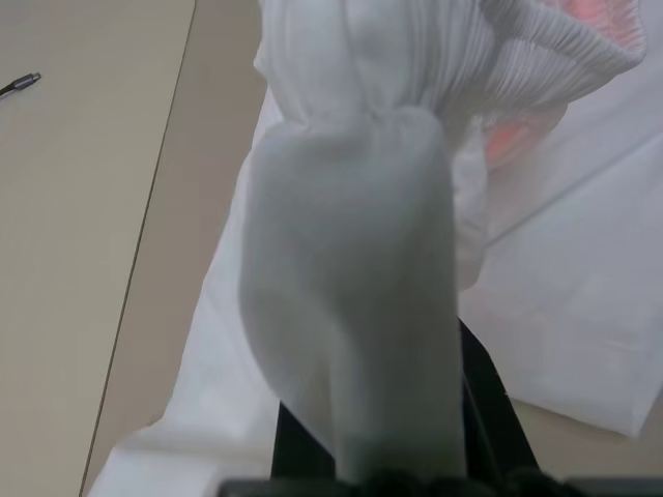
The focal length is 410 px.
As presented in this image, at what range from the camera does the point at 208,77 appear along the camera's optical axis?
33.5 centimetres

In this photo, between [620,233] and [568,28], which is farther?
[620,233]

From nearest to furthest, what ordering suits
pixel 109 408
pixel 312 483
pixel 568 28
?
1. pixel 312 483
2. pixel 568 28
3. pixel 109 408

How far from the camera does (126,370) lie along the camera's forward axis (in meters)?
0.231

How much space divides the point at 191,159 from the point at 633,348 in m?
0.279

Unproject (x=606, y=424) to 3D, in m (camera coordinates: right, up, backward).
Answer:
(0.107, -0.068, -0.155)

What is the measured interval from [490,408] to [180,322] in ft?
0.663

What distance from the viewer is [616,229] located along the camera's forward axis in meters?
0.185

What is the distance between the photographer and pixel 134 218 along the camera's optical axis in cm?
28.6

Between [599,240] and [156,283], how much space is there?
0.792ft

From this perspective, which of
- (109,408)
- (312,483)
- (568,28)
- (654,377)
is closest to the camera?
(312,483)

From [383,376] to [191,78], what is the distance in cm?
34.5

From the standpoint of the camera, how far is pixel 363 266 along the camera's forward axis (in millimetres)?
64

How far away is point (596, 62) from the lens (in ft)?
0.274

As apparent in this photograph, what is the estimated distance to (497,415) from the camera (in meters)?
0.066

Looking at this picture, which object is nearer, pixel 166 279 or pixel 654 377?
pixel 654 377

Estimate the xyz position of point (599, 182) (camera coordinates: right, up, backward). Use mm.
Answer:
(131, 32, -196)

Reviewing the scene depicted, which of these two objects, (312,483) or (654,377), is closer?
(312,483)

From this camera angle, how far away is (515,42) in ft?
0.254

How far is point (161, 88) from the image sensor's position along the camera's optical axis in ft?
1.142

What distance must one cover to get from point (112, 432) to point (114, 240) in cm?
12.7

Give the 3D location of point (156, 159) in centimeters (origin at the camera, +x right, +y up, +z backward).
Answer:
(-13.0, 6.6, -30.7)

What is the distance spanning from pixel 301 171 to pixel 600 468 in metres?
0.164
